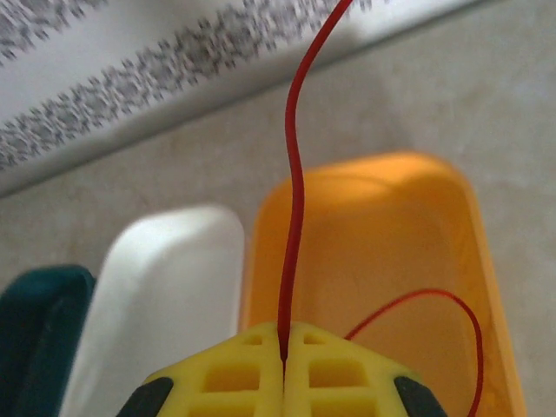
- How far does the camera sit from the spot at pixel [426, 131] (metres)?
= 0.327
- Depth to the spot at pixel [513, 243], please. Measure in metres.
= 0.256
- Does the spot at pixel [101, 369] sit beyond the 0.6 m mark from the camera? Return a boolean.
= False
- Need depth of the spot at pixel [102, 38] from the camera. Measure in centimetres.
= 40.8
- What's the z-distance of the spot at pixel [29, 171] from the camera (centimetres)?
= 61.2
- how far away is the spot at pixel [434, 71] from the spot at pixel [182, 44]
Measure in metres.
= 0.295
